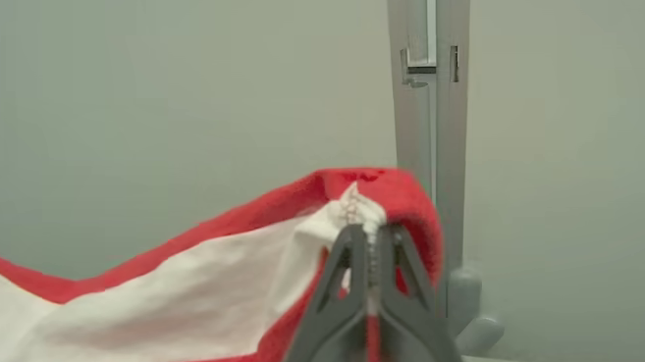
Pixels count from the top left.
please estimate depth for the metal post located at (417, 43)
Roughly 43.0 cm from the viewpoint.
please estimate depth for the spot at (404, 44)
Roughly 43.3 cm from the viewpoint.
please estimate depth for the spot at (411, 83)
Roughly 44.1 cm from the viewpoint.
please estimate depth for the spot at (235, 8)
Roughly 47.4 cm from the viewpoint.
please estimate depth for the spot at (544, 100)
Roughly 40.8 cm from the viewpoint.
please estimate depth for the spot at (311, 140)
Roughly 49.1 cm from the viewpoint.
